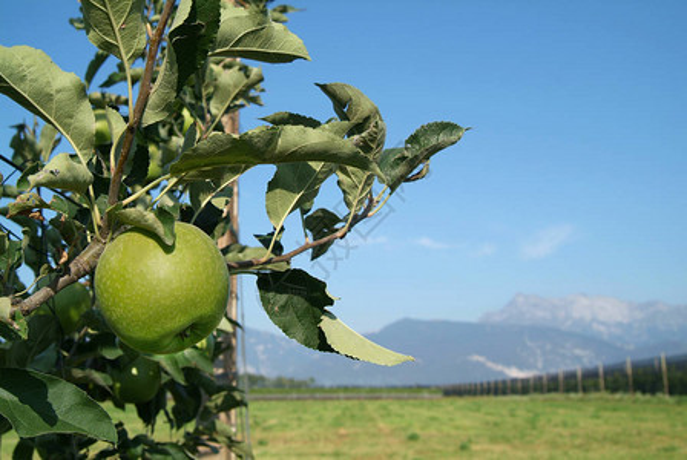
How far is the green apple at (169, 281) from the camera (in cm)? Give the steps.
Edges: (94, 287), (229, 287)
Physical size ≈ 7.4 cm
Size in pixels = 229 − 94 = 135 px
Focal length ≈ 930 px
Depth = focal length × physical size / size in pixels = 930 × 7.4 / 135 = 51.0 cm
